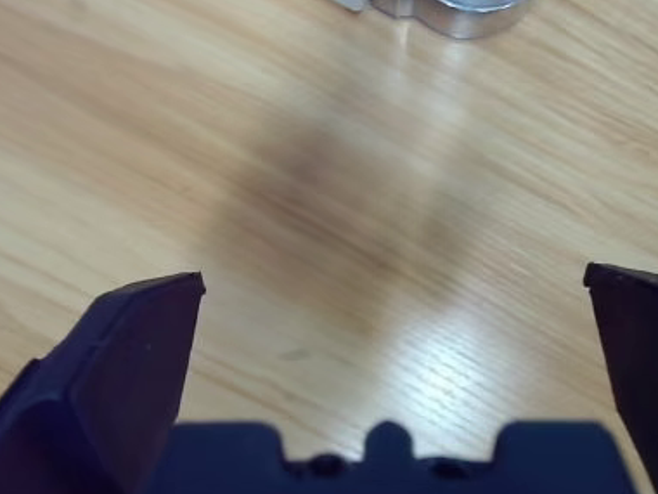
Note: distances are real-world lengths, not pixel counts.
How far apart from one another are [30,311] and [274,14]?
177 millimetres

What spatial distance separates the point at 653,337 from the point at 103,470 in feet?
0.318

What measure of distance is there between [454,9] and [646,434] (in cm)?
19.1

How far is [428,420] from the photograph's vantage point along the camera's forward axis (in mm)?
233

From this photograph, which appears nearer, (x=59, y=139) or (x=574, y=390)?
(x=574, y=390)

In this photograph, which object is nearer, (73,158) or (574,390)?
(574,390)

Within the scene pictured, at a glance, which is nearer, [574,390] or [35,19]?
[574,390]

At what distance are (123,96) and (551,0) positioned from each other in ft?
0.658

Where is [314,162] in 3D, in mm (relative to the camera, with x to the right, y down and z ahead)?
(-6, -39, 245)

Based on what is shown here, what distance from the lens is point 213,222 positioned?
24.8 centimetres

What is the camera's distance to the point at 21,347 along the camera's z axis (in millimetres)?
251

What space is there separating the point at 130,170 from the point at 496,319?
0.599 ft

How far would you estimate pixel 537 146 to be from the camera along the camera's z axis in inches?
9.30

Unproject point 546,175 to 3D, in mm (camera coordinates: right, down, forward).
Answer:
(101, -33, 235)

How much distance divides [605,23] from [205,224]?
20.7cm

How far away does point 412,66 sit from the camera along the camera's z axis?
24.4 centimetres

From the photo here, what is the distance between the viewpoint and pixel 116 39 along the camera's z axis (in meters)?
0.256

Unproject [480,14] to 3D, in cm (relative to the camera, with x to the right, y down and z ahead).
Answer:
(6.4, -9.8, 22.3)

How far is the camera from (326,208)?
0.243 meters

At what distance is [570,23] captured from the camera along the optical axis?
0.238 metres

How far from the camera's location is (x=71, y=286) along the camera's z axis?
25.1 centimetres
